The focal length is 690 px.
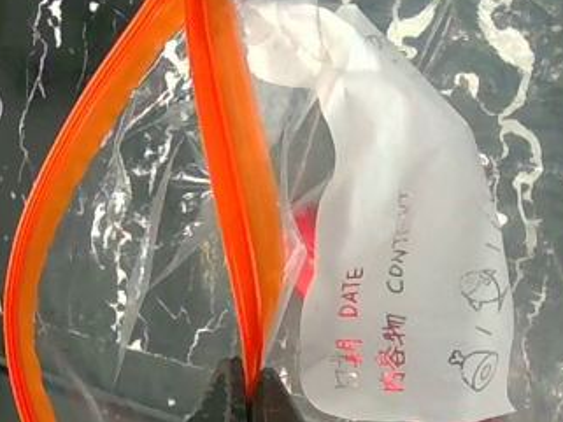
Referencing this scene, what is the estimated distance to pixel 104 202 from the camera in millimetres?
407

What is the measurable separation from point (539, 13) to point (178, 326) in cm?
23.8

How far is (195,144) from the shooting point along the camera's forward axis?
1.221 ft

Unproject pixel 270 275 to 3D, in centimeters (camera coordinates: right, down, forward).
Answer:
(-0.2, 1.2, 12.5)

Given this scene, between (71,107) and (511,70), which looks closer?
(511,70)

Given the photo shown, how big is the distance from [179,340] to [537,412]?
193 mm

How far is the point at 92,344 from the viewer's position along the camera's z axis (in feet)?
1.38

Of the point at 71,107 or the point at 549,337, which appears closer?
the point at 549,337

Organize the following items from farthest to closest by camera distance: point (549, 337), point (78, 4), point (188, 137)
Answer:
point (78, 4), point (188, 137), point (549, 337)

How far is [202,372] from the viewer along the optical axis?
1.241 feet

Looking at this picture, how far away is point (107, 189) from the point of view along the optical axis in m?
0.41

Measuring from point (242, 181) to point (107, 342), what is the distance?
1.032 ft

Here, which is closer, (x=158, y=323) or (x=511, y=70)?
(x=511, y=70)

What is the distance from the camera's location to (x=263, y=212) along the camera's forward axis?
0.418ft

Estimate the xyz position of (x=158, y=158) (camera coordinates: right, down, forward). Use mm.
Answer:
(-68, -29, 386)

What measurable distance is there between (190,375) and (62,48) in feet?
0.69

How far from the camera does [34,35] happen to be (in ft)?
1.41

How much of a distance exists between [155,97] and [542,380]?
0.24 meters

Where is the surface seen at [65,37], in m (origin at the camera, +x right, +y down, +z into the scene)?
(-0.128, -0.102, 0.416)

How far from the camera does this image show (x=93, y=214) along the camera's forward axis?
0.41 m

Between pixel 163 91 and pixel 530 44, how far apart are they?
0.19 metres

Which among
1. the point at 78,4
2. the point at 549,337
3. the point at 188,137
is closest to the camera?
the point at 549,337

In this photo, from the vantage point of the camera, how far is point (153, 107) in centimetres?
38.5
